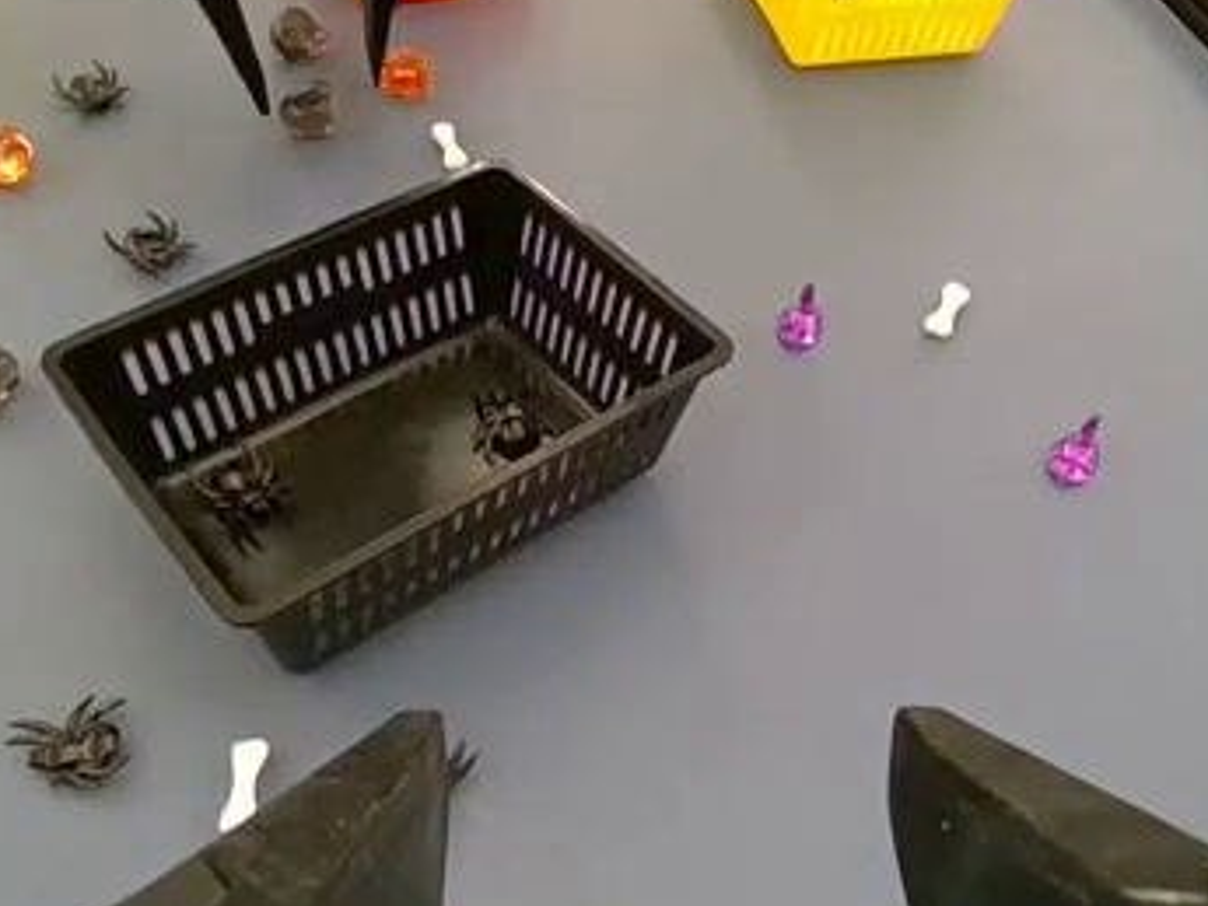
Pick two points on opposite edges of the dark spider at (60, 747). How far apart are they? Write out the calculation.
Actual size ≈ 2.4 cm
Edge pixels: (27, 752), (121, 739)
Size in pixels = sqrt((121 - 27)^2 + (752 - 739)^2) = 95 px
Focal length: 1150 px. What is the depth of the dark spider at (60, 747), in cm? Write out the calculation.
Distance from the camera = focal length * actual size / size in pixels = 1150 * 2.4 / 95 = 29.1 cm
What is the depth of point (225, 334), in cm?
32.7
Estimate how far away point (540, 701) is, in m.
0.306
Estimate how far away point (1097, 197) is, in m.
0.448
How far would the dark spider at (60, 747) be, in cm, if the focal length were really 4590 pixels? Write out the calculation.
Distance from the camera = focal length * actual size / size in pixels = 4590 * 2.4 / 95 = 116.0 cm
